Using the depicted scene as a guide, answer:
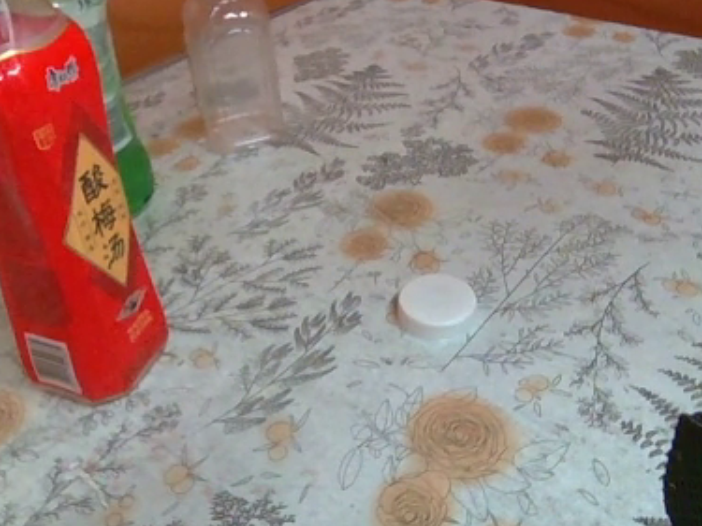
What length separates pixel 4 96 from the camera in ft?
0.805

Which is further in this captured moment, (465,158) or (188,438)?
(465,158)

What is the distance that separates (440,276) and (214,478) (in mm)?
155

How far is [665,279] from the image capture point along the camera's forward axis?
0.393 m

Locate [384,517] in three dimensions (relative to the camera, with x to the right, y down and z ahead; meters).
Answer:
(0.013, 0.099, 0.295)

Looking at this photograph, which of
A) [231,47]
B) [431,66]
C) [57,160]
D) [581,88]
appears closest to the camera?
[57,160]

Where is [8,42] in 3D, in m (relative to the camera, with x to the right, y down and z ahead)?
(-0.120, -0.077, 0.243)

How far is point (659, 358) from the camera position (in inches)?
13.82

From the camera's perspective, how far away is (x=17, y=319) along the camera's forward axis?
32.2 centimetres

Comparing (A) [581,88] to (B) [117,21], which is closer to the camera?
(A) [581,88]

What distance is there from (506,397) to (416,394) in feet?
0.130

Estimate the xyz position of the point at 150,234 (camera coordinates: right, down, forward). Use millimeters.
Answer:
(-126, -18, 453)

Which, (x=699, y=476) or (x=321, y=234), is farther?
(x=321, y=234)

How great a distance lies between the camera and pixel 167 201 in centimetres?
48.1

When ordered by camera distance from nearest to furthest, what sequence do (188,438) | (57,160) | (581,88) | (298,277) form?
(57,160) < (188,438) < (298,277) < (581,88)

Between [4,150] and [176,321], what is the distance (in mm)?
153

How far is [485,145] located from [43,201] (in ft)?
1.063

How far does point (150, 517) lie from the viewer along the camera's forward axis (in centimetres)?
29.9

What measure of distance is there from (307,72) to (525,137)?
0.693ft

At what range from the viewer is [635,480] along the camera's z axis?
0.992ft

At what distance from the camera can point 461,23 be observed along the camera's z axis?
691 mm

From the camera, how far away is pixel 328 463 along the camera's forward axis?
12.42 inches

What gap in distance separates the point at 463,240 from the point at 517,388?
0.366ft
